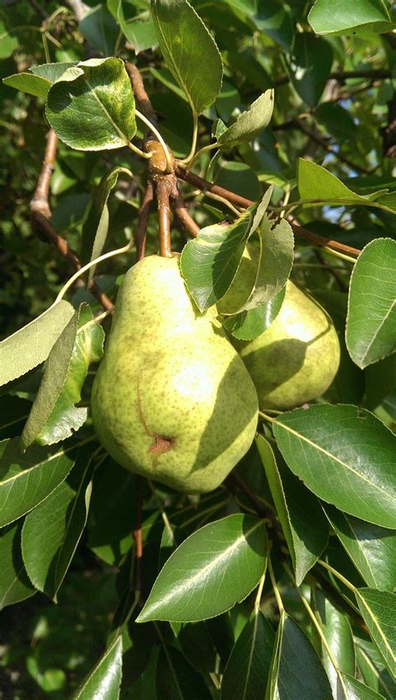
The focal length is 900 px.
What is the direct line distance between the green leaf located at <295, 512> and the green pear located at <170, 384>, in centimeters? 7.9 centimeters
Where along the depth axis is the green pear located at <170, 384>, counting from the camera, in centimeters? 34.4 centimeters
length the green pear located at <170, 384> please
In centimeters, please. 9.3 centimeters
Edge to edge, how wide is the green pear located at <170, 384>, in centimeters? 6.2 centimeters
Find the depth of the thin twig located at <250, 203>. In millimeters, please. 382 millimeters
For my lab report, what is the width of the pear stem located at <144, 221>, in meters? 0.004 meters
